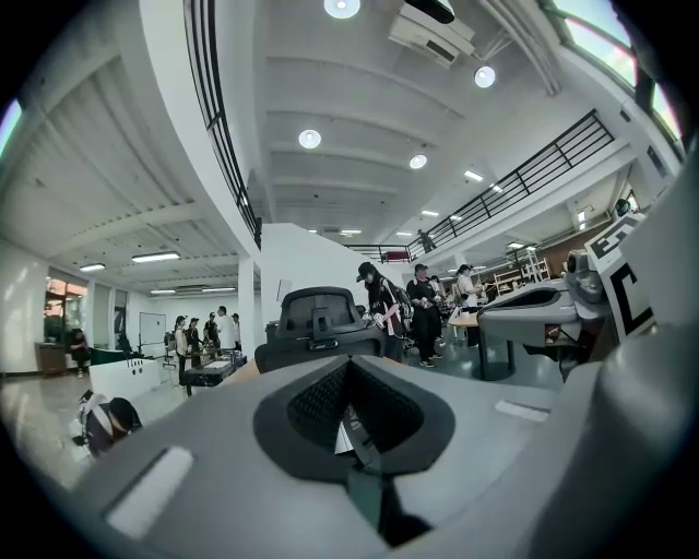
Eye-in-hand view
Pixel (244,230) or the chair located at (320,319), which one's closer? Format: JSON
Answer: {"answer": "chair located at (320,319)"}
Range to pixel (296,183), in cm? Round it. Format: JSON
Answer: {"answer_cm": 562}
